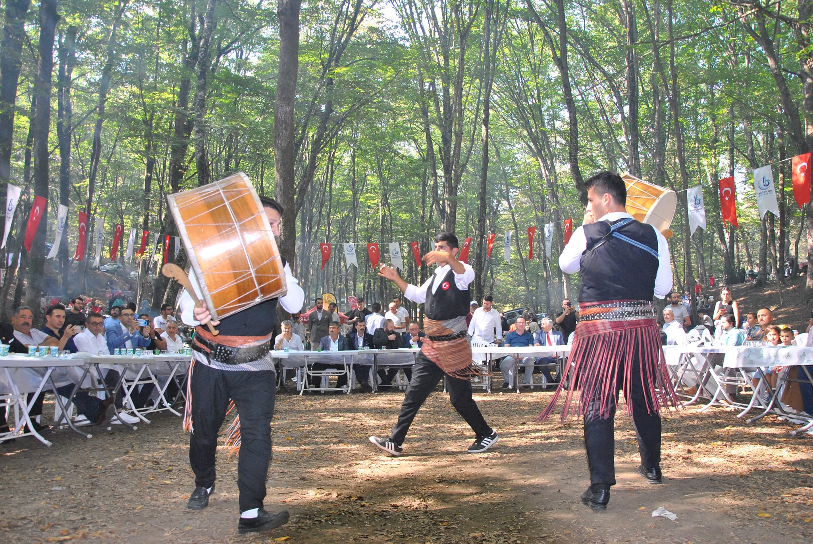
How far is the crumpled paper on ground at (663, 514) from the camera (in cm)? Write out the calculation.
Edges: (652, 512), (677, 517)
Real size ≈ 14.5 cm
Size in the image = √((677 - 652)² + (517 - 512)²) = 25 px
Focal length ≈ 600 px
Distance from the camera = focal length × real size / size in the image = 600 × 14.5 / 25 = 348.0 cm
